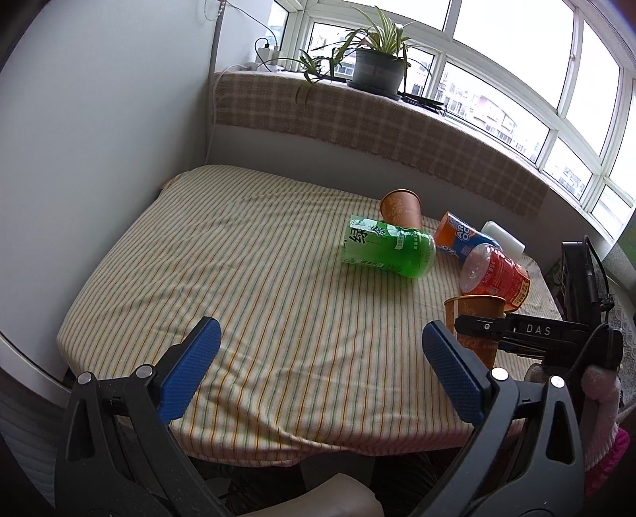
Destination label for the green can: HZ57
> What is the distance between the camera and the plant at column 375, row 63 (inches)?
about 17.5 inches
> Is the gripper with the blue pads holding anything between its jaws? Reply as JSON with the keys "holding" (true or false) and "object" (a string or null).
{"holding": false, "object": null}
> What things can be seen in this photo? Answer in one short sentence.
There is a green can, a red can, some cups, a white cylindrical item, a striped cloth, a potted plant, windows and a gripper with blue pads.
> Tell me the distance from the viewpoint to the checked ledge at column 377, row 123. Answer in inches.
about 18.3 inches
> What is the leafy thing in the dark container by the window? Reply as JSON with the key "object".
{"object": "potted plant"}
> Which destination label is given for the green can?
HZ57
